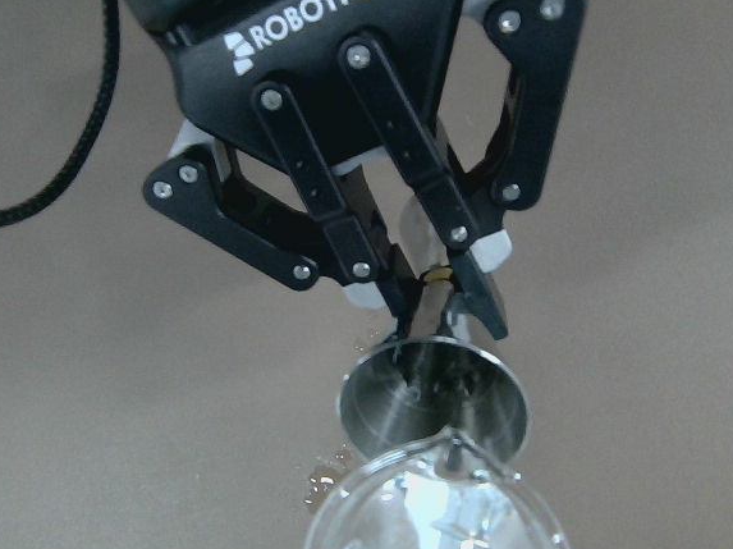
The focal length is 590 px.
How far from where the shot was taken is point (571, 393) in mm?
318

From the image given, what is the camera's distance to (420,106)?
142mm

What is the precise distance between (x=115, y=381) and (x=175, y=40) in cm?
28.1

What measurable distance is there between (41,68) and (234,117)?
281 millimetres

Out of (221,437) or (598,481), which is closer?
(598,481)

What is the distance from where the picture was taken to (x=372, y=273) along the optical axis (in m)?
0.169

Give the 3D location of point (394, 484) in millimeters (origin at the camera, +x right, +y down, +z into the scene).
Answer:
(6, 45, 126)

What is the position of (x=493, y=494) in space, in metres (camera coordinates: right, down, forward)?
(0.026, 0.046, 0.124)

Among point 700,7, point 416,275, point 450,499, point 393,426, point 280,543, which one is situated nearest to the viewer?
point 450,499

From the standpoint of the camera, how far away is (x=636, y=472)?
0.314 metres

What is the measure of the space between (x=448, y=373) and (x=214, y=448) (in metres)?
0.249

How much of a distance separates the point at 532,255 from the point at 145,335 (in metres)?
0.233

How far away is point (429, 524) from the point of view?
0.120 meters

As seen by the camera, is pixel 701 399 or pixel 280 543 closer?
pixel 701 399

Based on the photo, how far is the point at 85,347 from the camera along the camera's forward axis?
1.214 feet

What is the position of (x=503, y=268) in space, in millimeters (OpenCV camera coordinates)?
(74, -3, 319)

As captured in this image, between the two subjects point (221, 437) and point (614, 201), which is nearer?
point (614, 201)

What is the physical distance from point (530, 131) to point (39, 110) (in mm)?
332

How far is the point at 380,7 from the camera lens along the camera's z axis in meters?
0.131

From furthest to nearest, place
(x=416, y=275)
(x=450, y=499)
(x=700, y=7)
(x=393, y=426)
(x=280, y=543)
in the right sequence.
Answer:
(x=280, y=543)
(x=700, y=7)
(x=416, y=275)
(x=393, y=426)
(x=450, y=499)

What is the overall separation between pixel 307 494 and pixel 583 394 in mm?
168

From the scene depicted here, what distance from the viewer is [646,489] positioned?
1.031 ft

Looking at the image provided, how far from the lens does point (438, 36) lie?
0.440ft
